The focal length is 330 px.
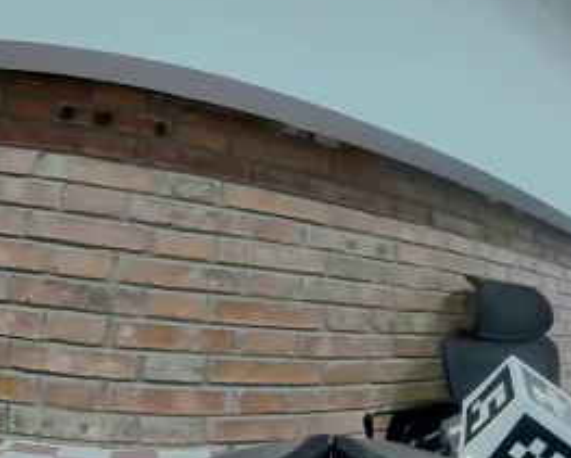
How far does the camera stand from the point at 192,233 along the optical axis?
25.65 inches

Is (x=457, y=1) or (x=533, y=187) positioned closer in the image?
(x=533, y=187)

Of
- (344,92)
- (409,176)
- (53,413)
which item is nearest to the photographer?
(53,413)

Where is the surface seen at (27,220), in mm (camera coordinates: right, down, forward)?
(-493, -30, 555)

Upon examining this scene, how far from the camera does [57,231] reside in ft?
1.87

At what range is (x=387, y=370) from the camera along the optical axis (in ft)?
2.35

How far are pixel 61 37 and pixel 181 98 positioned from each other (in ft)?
0.89

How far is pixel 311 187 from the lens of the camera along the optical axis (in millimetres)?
762

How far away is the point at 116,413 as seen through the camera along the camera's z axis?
0.52 meters

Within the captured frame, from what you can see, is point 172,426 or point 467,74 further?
point 467,74

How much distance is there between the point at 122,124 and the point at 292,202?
397mm

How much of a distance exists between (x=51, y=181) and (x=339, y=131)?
23.82 inches

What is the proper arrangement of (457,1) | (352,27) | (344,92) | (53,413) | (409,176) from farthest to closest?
(457,1), (409,176), (352,27), (344,92), (53,413)

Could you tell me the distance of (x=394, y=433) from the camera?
49.5cm

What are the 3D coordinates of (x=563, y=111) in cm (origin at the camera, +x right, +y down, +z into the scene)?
(118.4, -56.0, 111.9)

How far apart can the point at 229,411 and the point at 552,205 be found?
1.17 meters

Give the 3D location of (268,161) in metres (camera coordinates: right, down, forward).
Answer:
(-0.040, -0.152, 0.741)

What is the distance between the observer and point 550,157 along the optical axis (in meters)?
0.97

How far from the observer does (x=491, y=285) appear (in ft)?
2.37

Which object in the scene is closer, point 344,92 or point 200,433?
point 200,433

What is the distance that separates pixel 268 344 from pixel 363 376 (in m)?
0.25

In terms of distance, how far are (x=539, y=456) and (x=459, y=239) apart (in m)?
0.85

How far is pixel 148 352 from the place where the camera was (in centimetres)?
57.1
